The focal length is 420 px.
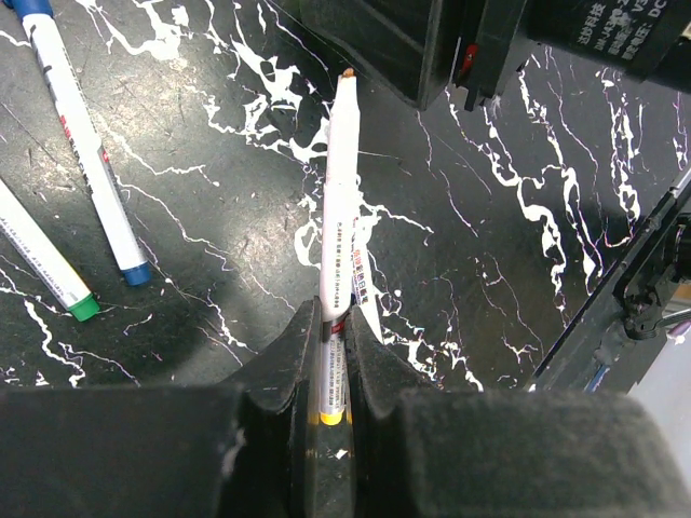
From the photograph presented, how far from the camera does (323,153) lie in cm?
21.4

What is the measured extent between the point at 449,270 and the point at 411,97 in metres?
0.131

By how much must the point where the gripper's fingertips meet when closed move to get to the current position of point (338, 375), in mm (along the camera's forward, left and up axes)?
(9, -2, -23)

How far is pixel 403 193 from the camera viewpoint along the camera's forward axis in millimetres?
242

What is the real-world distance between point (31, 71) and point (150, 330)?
108 millimetres

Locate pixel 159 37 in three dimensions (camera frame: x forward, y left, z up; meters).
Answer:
(0.171, 0.073, 0.092)

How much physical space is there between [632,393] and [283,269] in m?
0.390

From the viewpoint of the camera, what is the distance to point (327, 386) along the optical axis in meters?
0.159

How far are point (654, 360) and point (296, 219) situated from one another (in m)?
0.421

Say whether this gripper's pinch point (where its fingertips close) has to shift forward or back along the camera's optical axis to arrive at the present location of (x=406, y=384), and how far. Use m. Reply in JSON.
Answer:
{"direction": "back", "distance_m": 0.068}

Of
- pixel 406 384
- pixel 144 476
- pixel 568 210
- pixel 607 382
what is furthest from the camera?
pixel 607 382

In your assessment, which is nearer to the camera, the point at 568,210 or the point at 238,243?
the point at 238,243

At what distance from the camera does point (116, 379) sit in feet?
0.586

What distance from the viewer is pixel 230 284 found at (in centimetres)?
19.9

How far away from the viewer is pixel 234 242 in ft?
0.647

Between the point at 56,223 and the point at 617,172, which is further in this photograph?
the point at 617,172

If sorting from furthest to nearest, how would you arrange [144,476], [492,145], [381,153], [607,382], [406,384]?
1. [607,382]
2. [492,145]
3. [381,153]
4. [406,384]
5. [144,476]

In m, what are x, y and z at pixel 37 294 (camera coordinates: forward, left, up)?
(0.161, 0.116, -0.012)

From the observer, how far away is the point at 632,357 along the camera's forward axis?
40.0 cm

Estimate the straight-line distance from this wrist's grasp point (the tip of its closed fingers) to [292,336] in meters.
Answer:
0.039

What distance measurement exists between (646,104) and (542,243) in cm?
17.4

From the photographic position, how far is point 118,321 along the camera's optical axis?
17.6 centimetres

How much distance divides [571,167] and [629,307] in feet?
0.507

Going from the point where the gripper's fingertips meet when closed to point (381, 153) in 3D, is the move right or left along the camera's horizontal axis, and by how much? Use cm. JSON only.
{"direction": "right", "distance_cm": 2.6}

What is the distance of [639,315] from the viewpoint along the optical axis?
0.383 m

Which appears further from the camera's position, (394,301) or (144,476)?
(394,301)

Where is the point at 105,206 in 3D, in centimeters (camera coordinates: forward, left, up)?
(16.1, 8.9, 2.1)
